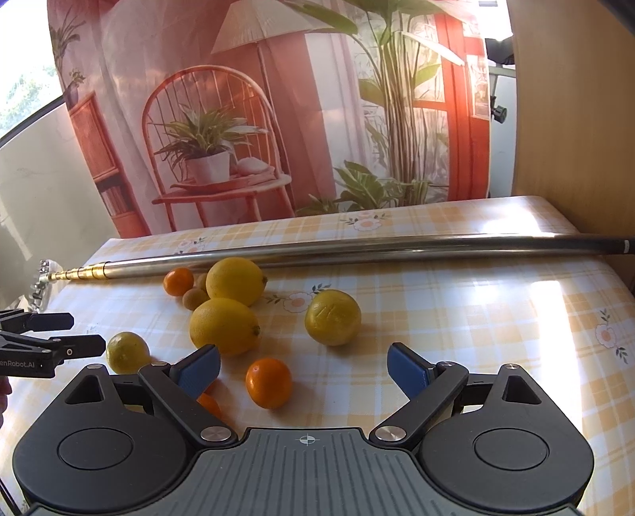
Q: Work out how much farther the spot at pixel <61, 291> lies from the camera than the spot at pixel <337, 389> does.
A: The spot at pixel <61, 291> is farther from the camera than the spot at pixel <337, 389> by 23.5 cm.
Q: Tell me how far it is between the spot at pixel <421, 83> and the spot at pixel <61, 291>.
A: The vector from the spot at pixel <421, 83> to the spot at pixel <61, 291> has a length of 86.2 cm.
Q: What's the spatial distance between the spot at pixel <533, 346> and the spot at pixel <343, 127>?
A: A straight line from the spot at pixel <533, 346> to the spot at pixel <343, 127> would be 58.9 cm long.
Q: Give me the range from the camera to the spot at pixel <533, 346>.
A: The distance between the lens and the spot at pixel <533, 346> is 19.7 cm.
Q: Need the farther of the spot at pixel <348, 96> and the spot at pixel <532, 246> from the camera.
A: Between the spot at pixel <348, 96> and the spot at pixel <532, 246>, the greater distance from the camera belongs to the spot at pixel <348, 96>.
